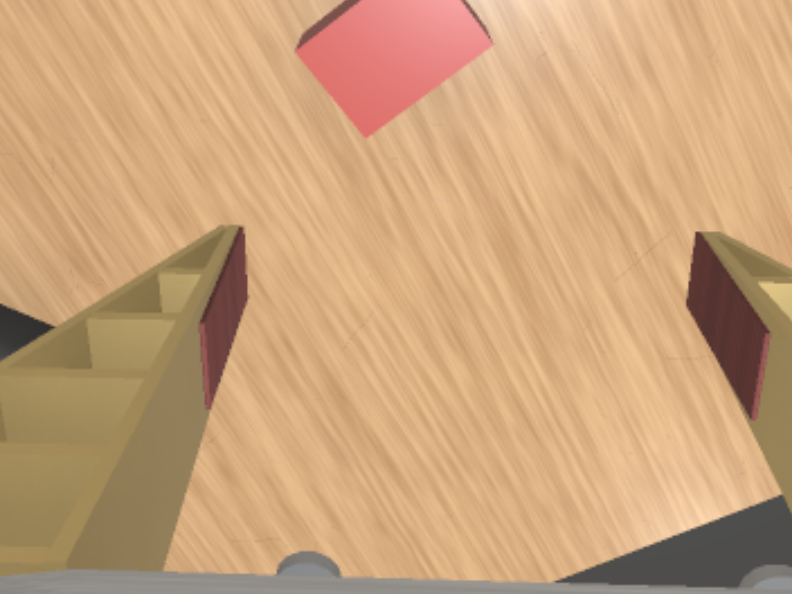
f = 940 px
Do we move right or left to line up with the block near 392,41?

left

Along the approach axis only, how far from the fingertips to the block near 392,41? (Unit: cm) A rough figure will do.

approx. 13cm

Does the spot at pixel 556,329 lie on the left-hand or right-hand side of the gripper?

right

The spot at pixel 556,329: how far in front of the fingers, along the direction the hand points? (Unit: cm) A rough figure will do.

approx. 16cm

